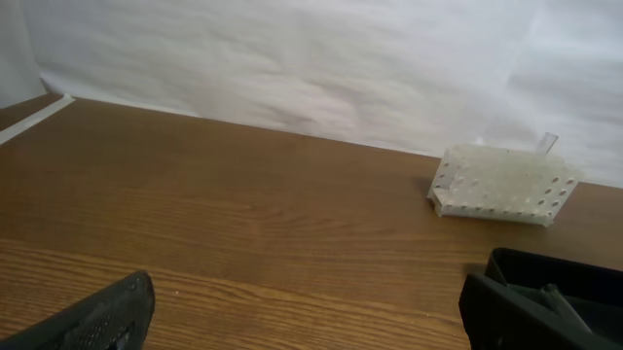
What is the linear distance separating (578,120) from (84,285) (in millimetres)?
786

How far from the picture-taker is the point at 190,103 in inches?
24.80

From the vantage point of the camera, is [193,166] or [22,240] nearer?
[22,240]

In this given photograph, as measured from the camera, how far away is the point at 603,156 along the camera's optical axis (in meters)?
0.600

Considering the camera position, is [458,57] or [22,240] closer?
[22,240]

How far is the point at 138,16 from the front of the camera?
0.558 meters

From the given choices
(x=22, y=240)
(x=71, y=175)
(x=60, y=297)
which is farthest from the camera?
(x=71, y=175)

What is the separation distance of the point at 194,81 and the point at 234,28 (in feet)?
0.424

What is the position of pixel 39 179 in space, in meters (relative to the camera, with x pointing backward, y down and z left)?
(-0.403, 0.005, 0.342)

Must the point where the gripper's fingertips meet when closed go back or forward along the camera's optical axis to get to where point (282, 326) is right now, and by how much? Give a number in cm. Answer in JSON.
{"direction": "forward", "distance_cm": 17.7}

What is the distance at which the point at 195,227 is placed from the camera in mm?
368

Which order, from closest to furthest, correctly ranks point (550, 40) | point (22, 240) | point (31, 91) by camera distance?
point (22, 240) → point (550, 40) → point (31, 91)

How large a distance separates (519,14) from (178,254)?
614 mm

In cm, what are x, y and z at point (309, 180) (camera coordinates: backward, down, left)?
(-49.4, 0.7, -0.7)

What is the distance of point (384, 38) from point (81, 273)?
53.4 centimetres

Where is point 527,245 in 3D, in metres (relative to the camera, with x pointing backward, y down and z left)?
(-0.423, 0.094, -0.301)

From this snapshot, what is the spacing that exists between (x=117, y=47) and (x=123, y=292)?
2.145 ft

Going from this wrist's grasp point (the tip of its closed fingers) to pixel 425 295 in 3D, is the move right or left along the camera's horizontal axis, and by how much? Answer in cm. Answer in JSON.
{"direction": "right", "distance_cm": 12.6}

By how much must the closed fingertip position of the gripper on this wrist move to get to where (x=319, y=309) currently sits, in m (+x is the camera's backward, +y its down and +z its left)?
(-0.197, 0.089, -0.014)

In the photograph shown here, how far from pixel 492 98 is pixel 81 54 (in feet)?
2.573

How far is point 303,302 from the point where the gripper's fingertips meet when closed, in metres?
0.218

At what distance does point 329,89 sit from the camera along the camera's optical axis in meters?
0.591

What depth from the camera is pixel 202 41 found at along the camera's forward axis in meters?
0.567

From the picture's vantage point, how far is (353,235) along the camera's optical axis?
393mm

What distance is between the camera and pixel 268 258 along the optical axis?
0.340 metres

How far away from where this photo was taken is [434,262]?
372 mm
